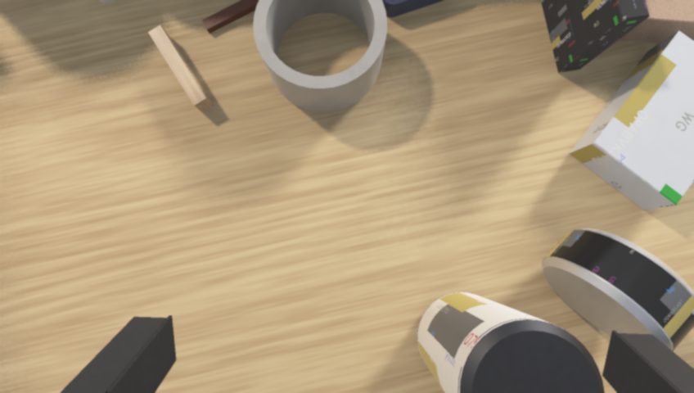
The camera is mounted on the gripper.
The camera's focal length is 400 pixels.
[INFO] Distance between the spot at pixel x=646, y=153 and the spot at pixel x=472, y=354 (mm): 209 millimeters
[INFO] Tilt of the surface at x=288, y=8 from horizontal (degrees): 90 degrees
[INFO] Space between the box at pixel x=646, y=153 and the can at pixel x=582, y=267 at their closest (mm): 57 millimeters
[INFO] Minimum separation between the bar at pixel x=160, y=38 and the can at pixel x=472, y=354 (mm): 229 millimeters
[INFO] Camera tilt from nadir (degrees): 7 degrees
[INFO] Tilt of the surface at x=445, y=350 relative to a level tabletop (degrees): 90 degrees
